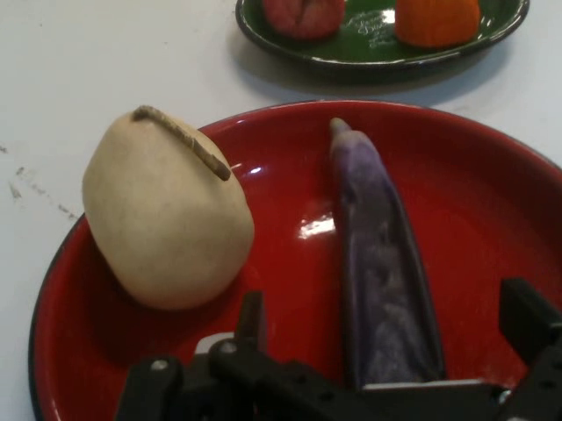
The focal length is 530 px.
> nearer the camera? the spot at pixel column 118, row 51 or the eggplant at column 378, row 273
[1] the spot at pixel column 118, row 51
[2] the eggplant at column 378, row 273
2
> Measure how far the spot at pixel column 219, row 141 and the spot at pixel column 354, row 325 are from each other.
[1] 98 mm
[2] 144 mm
2
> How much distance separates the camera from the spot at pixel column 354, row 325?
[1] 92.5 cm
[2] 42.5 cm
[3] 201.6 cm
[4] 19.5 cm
4
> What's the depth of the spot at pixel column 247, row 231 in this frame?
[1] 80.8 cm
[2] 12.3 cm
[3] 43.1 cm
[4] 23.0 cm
4
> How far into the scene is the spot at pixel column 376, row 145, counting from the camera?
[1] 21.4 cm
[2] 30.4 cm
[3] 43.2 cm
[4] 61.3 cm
2
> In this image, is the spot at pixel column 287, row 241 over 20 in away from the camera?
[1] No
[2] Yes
1
